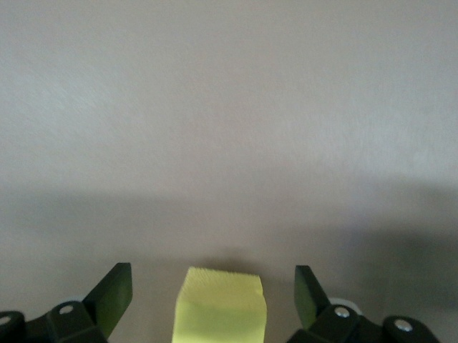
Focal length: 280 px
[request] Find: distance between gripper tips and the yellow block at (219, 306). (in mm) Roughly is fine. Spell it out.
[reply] twenty-two millimetres
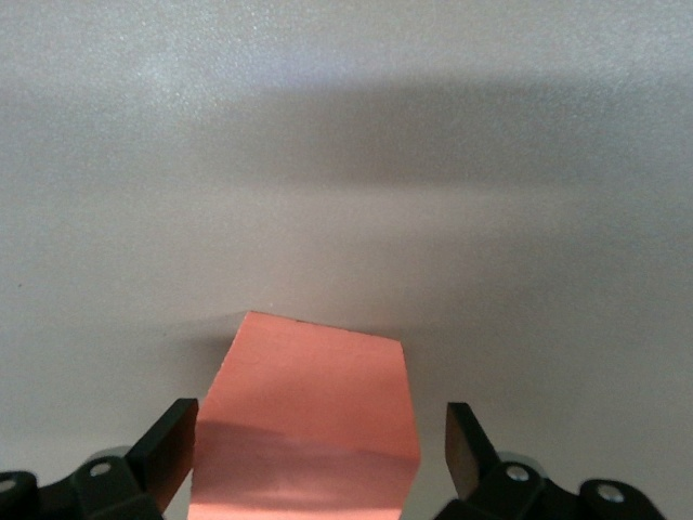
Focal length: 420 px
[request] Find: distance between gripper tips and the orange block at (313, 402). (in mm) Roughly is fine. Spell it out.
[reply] forty-seven millimetres
